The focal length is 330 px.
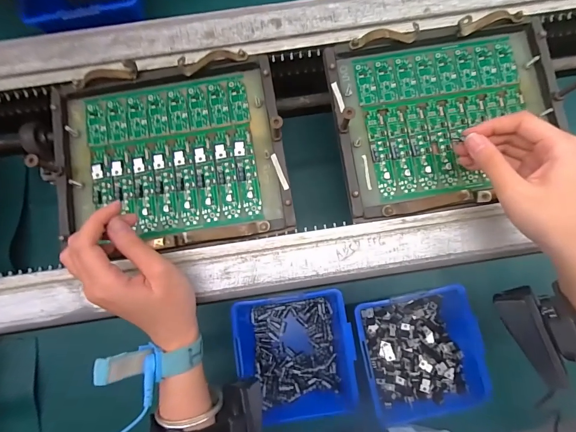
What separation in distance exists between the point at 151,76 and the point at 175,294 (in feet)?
0.741

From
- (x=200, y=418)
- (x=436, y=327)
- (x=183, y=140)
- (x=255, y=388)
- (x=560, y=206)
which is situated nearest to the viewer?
(x=560, y=206)

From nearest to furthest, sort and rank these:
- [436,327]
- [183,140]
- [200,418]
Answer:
[200,418] → [183,140] → [436,327]

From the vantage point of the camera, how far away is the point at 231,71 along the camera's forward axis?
341 mm

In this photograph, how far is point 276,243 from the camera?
0.314 m

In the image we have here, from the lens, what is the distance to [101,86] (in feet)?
1.105

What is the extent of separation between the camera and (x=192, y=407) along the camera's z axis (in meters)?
0.271

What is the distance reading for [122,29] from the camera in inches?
13.28

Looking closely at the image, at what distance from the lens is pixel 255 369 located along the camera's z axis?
0.384 m

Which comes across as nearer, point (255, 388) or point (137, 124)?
point (255, 388)

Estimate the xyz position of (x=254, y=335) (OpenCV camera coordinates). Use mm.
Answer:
(-40, 145, 402)

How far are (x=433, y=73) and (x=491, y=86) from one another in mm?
59

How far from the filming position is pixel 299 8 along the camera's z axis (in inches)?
13.35

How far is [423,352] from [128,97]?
42.8cm

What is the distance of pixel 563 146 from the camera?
0.236 meters

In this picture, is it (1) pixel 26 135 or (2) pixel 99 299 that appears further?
(1) pixel 26 135

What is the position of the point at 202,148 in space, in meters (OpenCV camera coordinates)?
(-0.085, -0.067, 0.331)

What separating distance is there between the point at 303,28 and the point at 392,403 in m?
0.409

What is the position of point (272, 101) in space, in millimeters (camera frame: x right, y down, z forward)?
(-15, -113, 328)

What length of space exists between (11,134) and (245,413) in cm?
41.4

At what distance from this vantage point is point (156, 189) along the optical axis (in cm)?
32.6

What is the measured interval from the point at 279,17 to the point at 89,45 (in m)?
0.192

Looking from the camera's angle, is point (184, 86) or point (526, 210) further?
point (184, 86)
